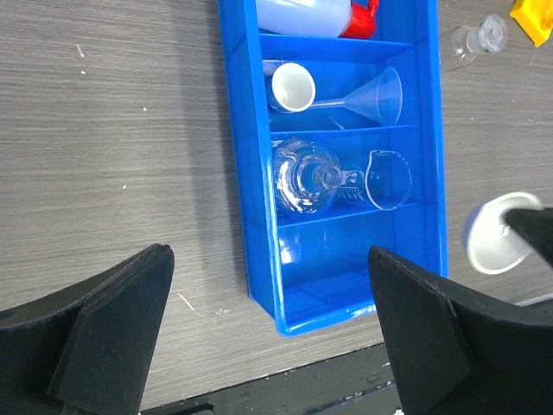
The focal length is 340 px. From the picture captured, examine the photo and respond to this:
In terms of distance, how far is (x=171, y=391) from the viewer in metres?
0.335

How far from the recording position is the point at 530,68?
1.707 feet

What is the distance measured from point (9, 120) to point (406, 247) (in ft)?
1.321

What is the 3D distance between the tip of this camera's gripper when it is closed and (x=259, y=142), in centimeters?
13.6

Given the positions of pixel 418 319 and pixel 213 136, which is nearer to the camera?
pixel 418 319

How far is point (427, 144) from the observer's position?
343 mm

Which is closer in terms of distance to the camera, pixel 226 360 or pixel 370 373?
pixel 226 360

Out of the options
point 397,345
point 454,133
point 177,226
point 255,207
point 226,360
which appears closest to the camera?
point 397,345

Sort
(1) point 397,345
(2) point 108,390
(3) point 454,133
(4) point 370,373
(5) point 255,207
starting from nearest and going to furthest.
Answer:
(2) point 108,390
(1) point 397,345
(5) point 255,207
(4) point 370,373
(3) point 454,133

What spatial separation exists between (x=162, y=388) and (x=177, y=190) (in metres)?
0.195

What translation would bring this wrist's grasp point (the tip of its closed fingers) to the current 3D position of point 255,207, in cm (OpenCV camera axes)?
(-1.6, -1.9, 14.8)

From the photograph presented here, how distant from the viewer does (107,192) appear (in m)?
0.300

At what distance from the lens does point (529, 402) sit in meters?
0.061

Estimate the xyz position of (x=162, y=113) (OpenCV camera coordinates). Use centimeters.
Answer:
(-10.7, -8.9, 31.4)

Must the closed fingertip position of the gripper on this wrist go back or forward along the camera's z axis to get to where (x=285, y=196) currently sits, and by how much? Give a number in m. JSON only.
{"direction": "forward", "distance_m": 0.158}

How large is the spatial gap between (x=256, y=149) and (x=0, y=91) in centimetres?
20.6

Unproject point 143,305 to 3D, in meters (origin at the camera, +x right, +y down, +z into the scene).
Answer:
(-0.046, 0.033, 0.115)

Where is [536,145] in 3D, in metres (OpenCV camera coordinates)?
(0.415, -0.102, 0.538)

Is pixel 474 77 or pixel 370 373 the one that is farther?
pixel 474 77

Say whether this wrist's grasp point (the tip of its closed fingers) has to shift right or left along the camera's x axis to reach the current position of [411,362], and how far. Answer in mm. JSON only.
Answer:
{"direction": "right", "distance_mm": 45}

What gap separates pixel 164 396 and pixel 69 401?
30.1 centimetres

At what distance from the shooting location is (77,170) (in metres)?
0.289

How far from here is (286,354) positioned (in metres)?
0.384

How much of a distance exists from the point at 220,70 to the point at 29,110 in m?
0.167

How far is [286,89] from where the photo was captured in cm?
31.7

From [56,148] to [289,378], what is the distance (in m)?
0.332

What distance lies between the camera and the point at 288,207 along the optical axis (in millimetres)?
313
